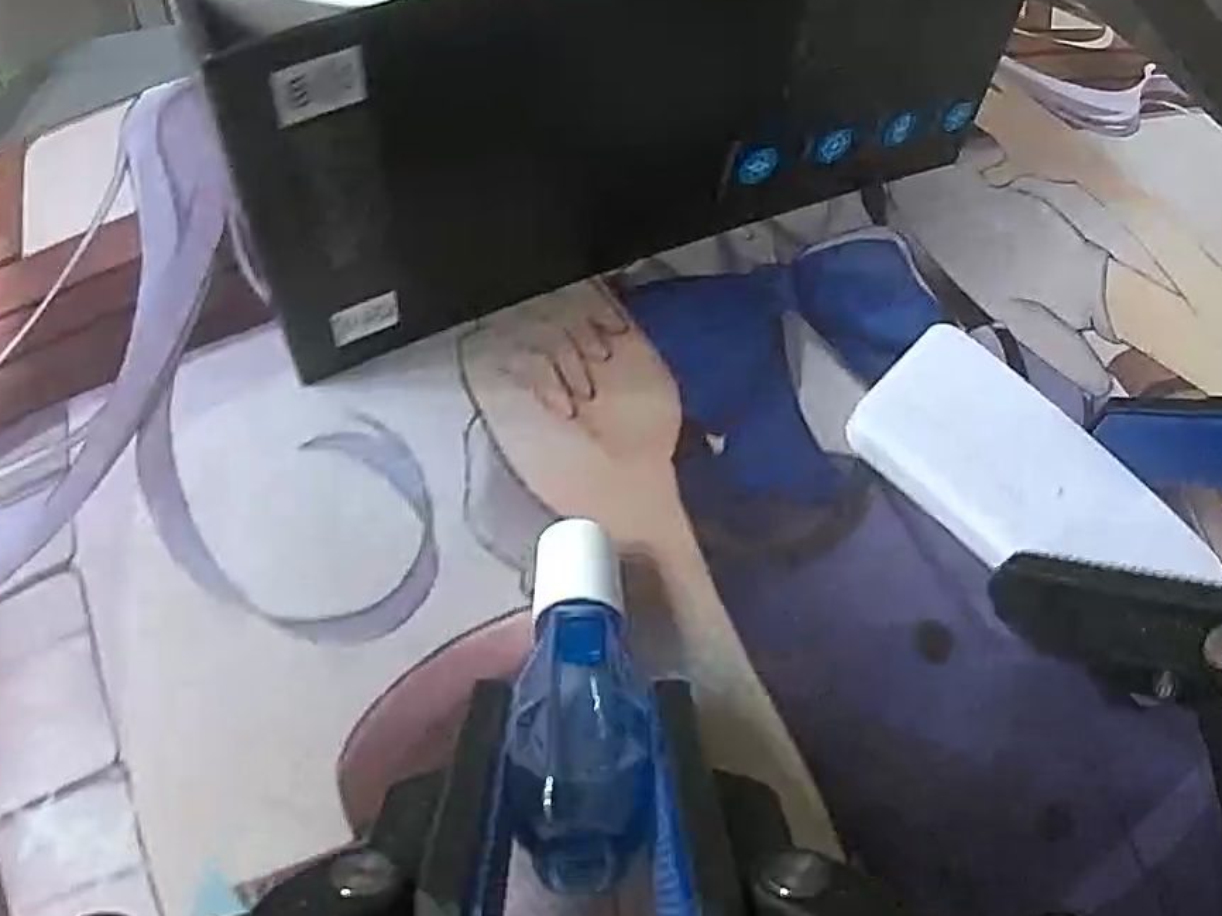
Comparing the blue bottle at column 584, row 726 and the black box at column 435, row 158, the smaller distance from the camera belongs to the blue bottle.
The real width of the blue bottle at column 584, row 726 is roughly 0.018 m.
